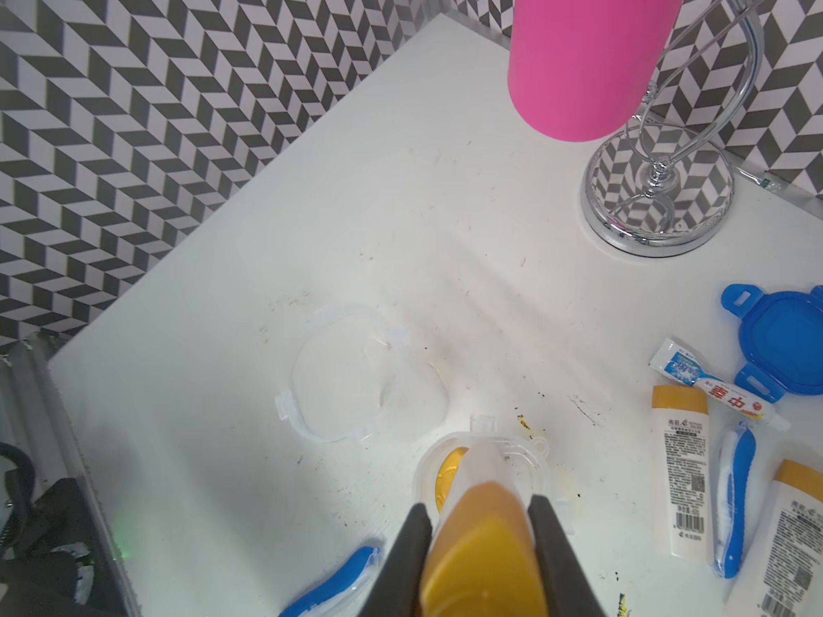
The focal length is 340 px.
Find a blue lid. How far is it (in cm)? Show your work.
Pixel: (798, 339)
Edges: (798, 394), (800, 292)
Apparent size = √((800 − 798)² + (394 − 292)²) = 102 px
Physical size ≈ 8.6 cm
Depth = focal length × physical size / apparent size = 340 × 8.6 / 102 = 28.7 cm
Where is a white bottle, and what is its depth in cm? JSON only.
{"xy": [805, 497], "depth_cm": 24.8}
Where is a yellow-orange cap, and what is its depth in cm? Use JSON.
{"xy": [671, 397], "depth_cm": 28.2}
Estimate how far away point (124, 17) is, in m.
0.35
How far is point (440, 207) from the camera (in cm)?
40.9
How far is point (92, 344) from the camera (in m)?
0.42
